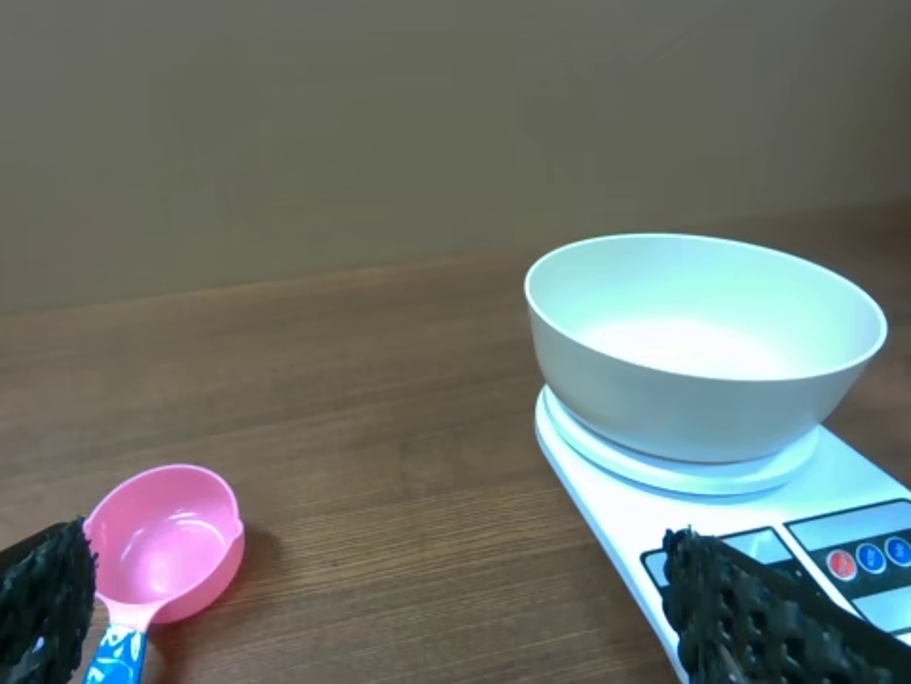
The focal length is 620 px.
To move the blue handle to the centre of the picture, should it be slid right or left?
right
If a tag for the gripper must sit beside it facing away from the blue handle, should it go on the gripper's right or left side?
right
Compared with panning left, does panning the camera right carry less or more chance of the white scale near 803,506 blocking the middle of the view?
more
